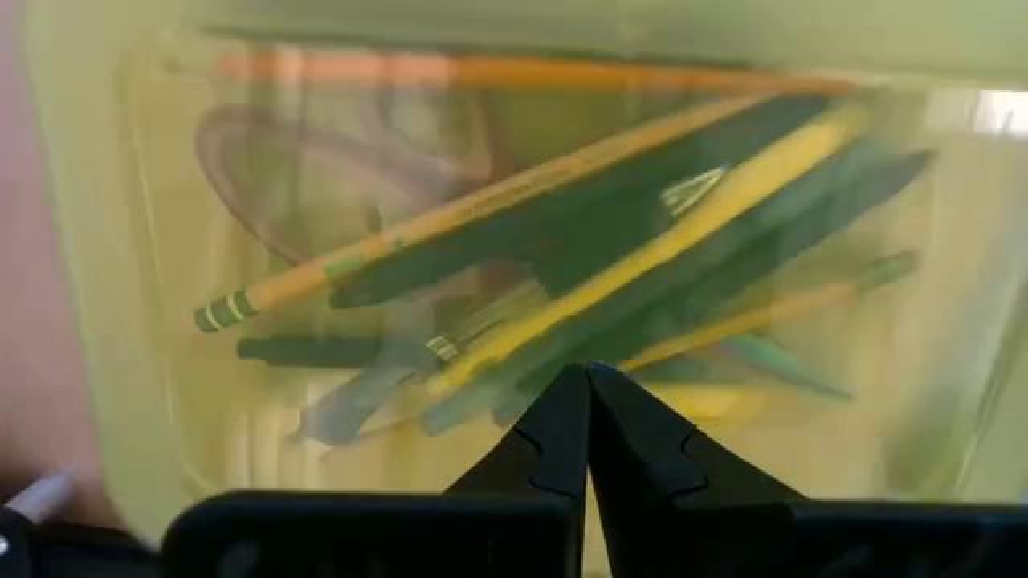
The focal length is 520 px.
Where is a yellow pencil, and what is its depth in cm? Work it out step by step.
Position in the image: (273, 291)
Edges: (196, 324), (741, 96)
Apparent size = sqrt((741 - 196)^2 + (324 - 96)^2) = 591 px
Actual size ≈ 19.2 cm
Depth = focal length * actual size / apparent size = 520 * 19.2 / 591 = 16.9 cm
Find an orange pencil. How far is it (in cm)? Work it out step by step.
Position in the image: (394, 69)
Edges: (217, 63), (851, 82)
Apparent size = sqrt((851 - 217)^2 + (82 - 63)^2) = 634 px
Actual size ≈ 18.9 cm
Depth = focal length * actual size / apparent size = 520 * 18.9 / 634 = 15.5 cm
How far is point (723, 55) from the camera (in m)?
0.151
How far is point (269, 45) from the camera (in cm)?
15.1
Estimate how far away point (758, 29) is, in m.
0.150
